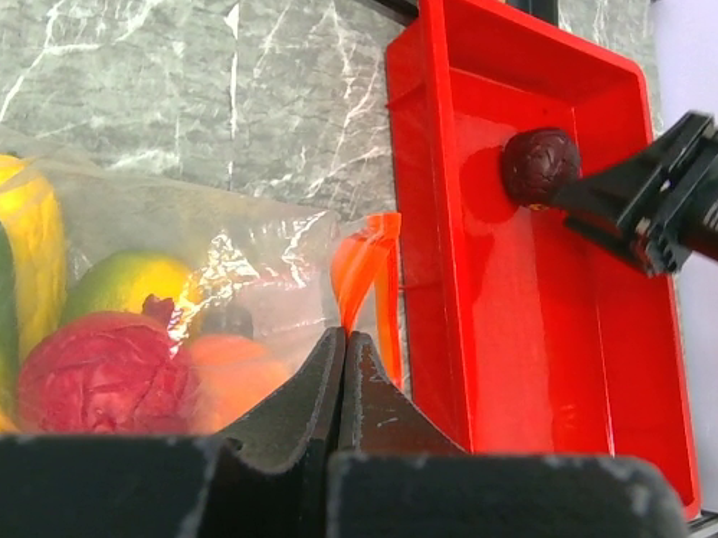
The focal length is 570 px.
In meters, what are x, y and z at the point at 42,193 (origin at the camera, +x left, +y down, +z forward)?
(0.151, -0.036, 0.270)

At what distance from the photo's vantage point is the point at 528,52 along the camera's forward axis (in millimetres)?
485

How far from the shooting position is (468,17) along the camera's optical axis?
0.428 metres

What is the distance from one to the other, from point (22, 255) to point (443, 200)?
243 mm

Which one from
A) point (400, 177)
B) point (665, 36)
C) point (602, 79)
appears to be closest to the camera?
point (400, 177)

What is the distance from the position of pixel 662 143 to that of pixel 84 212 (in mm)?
377

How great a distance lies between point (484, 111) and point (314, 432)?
482 millimetres

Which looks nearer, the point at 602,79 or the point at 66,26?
the point at 66,26

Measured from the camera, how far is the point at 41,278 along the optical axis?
10.13 inches

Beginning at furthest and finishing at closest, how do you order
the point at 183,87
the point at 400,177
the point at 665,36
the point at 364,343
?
1. the point at 665,36
2. the point at 400,177
3. the point at 183,87
4. the point at 364,343

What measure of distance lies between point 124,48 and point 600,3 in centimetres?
58.9

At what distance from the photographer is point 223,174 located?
0.367 m

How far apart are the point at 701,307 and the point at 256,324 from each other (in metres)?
0.626

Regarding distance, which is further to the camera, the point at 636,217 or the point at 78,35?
the point at 636,217

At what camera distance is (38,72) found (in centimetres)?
31.2

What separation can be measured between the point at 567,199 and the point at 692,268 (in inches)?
15.90

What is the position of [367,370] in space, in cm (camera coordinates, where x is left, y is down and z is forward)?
(-0.2, 2.0, 11.2)

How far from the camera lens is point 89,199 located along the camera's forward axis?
1.044 feet

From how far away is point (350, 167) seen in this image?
0.426m

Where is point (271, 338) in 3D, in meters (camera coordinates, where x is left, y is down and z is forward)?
(0.057, 0.045, 0.366)

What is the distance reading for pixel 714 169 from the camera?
362mm

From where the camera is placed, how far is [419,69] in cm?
41.0

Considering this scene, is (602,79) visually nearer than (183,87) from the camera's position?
No
